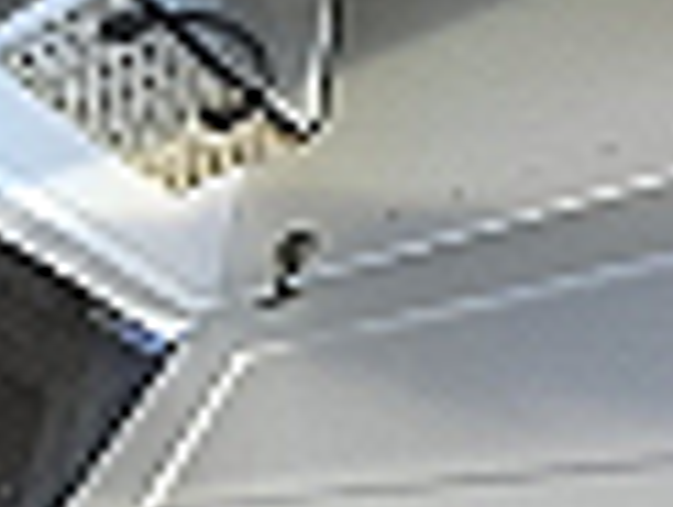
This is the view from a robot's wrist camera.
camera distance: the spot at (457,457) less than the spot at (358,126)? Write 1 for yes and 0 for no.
1
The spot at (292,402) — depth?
About 0.788 meters
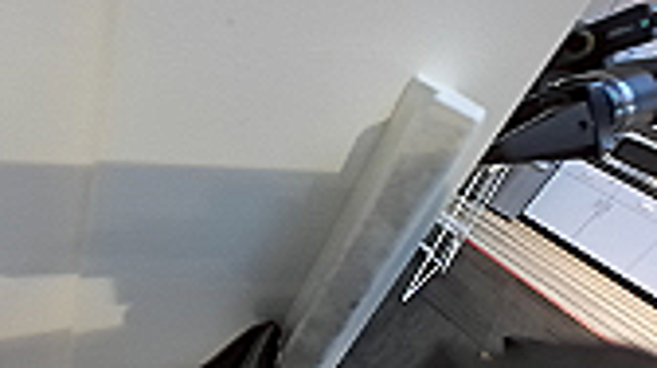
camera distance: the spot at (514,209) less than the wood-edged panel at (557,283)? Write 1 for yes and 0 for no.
0
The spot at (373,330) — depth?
About 1.559 meters
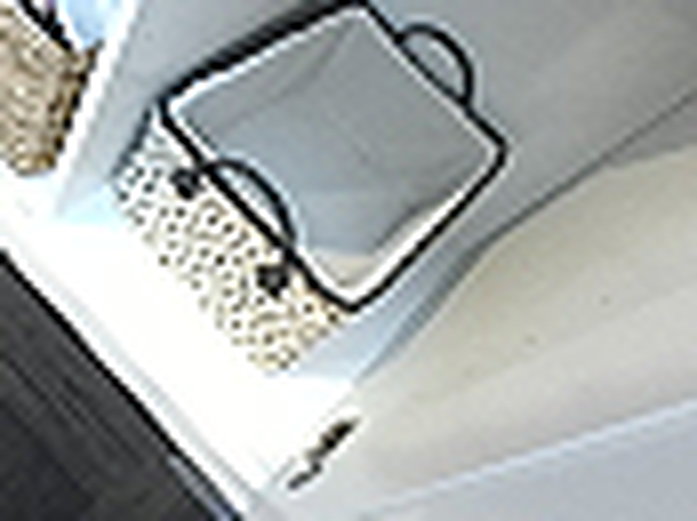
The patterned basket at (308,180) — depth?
About 0.907 meters
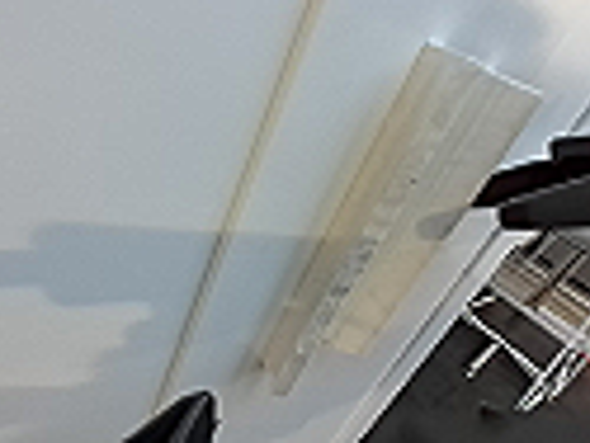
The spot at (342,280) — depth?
About 0.232 meters
